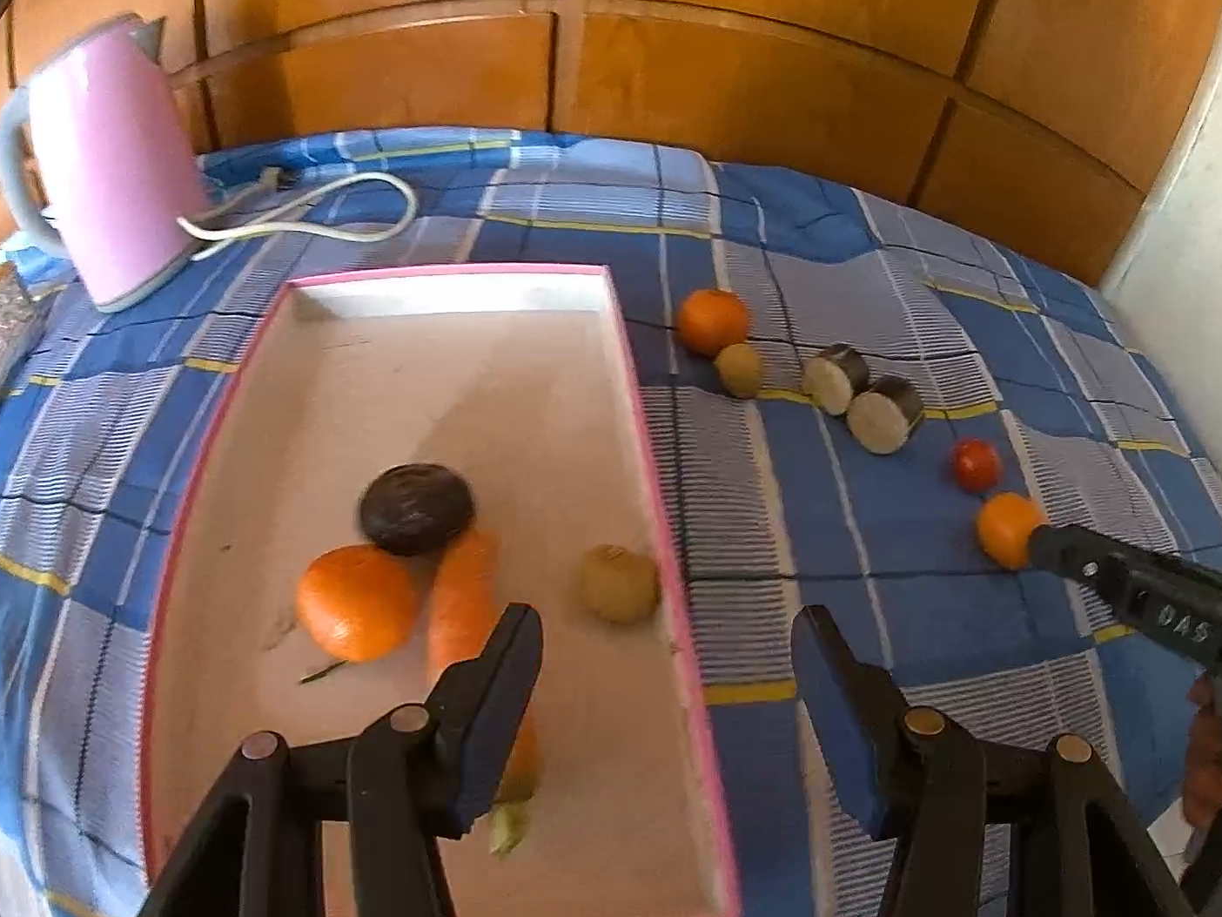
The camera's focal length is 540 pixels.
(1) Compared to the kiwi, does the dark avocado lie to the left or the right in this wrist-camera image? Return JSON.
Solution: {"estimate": "left"}
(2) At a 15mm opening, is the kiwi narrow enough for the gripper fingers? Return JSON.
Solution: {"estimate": false}
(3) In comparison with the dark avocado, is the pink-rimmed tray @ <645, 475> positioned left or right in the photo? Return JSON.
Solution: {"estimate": "right"}
